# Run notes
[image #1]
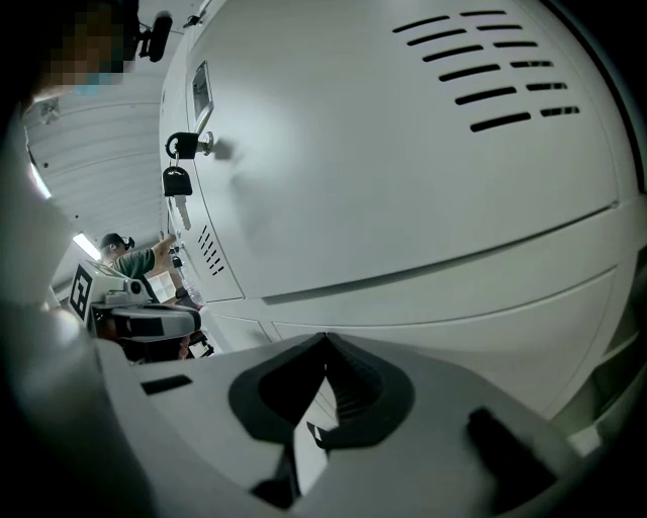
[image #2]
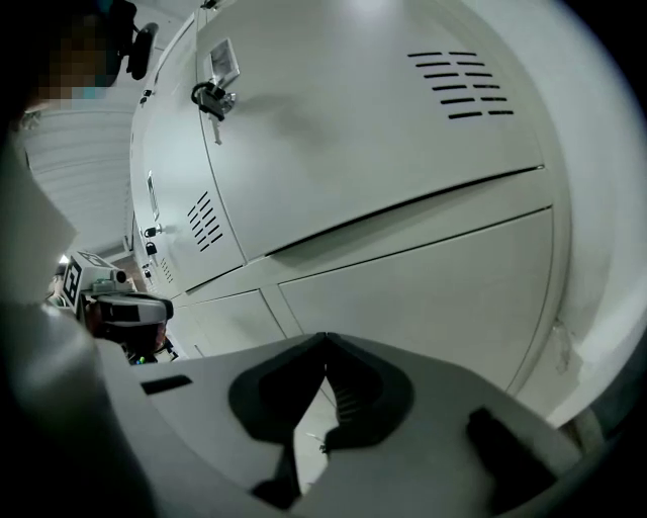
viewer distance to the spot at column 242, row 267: 16 centimetres.
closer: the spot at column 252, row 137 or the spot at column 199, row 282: The spot at column 252, row 137.
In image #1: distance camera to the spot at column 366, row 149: 5 centimetres.
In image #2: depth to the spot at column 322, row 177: 9 centimetres.
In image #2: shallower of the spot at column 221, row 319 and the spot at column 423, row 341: The spot at column 423, row 341.
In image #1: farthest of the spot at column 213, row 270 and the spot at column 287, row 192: The spot at column 213, row 270.
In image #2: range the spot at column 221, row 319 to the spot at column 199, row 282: 8 centimetres.
